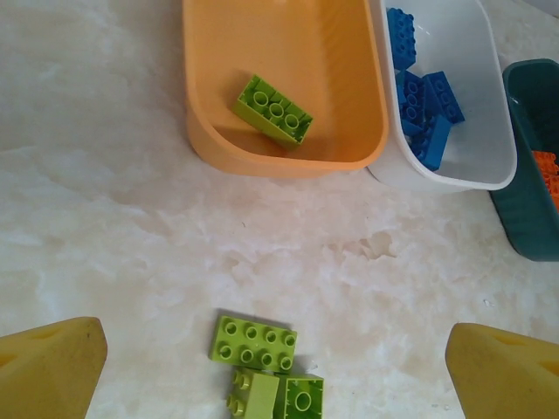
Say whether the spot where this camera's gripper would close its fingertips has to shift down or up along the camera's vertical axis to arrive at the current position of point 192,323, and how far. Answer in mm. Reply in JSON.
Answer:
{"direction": "down", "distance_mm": 46}

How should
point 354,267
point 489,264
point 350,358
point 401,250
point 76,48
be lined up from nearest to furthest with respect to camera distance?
point 76,48
point 350,358
point 354,267
point 401,250
point 489,264

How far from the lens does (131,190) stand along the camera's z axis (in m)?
0.251

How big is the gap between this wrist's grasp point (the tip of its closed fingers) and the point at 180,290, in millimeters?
172

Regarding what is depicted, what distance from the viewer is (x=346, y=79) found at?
1.062 feet

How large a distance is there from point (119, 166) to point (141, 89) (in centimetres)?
6.7

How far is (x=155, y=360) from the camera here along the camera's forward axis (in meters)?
0.233

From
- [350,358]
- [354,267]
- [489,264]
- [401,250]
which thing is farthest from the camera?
[489,264]

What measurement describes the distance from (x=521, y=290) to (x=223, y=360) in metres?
0.372

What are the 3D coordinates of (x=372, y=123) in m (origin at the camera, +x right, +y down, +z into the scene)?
(0.083, -0.075, 0.289)

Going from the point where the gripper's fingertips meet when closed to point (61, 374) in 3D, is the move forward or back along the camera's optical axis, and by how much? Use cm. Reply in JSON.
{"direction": "back", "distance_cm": 1.7}

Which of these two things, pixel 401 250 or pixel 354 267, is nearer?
pixel 354 267

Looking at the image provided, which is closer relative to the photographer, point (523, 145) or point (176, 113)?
point (176, 113)

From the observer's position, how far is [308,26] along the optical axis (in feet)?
1.165

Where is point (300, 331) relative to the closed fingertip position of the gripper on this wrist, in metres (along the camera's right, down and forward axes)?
(0.021, 0.063, 0.187)

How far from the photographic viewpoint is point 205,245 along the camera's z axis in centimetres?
26.4

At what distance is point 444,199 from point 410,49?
172 millimetres

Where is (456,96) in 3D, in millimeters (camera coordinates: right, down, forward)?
(219, -139, 407)

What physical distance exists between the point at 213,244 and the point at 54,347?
193 mm

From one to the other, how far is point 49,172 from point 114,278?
8.4cm

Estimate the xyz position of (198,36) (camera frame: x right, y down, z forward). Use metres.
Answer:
(-0.066, -0.154, 0.298)

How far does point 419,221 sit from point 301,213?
142mm

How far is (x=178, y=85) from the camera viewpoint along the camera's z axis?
0.284 metres

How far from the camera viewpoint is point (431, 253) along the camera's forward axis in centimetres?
36.0

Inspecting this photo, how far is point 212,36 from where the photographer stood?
305 mm

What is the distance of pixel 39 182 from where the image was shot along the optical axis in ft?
0.747

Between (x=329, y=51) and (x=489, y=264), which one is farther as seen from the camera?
(x=489, y=264)
